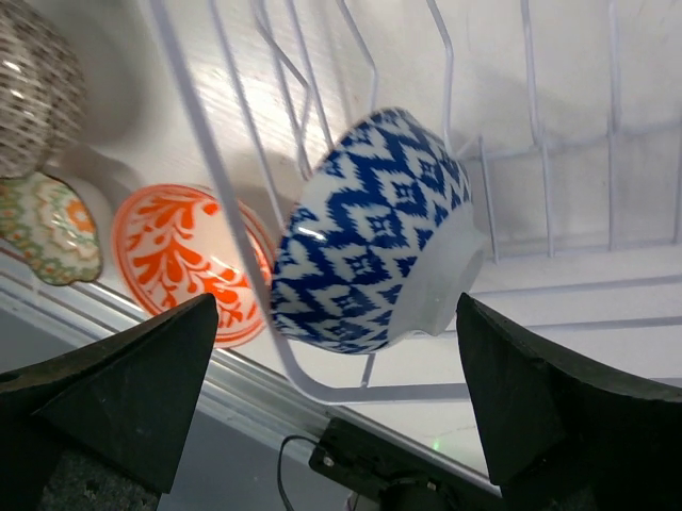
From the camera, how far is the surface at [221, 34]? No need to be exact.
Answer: Estimated at 25 cm.
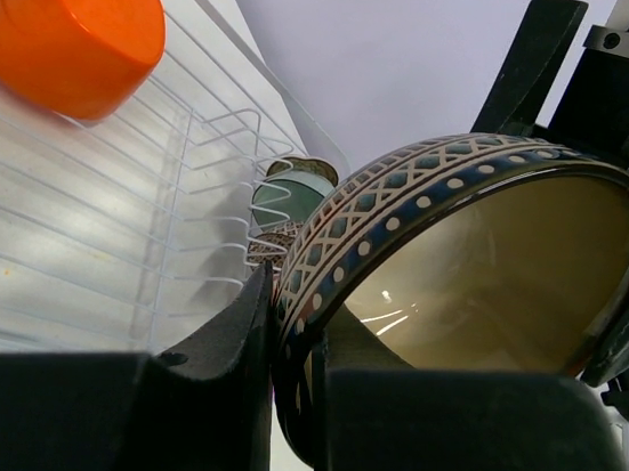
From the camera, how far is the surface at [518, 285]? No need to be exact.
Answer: Estimated at 16 cm.
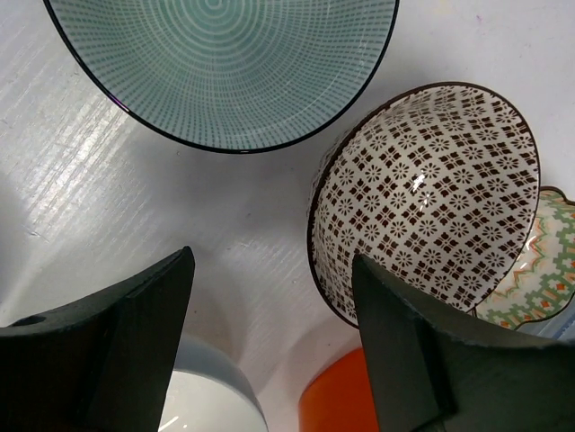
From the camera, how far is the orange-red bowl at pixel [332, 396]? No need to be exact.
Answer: Estimated at 22 cm.
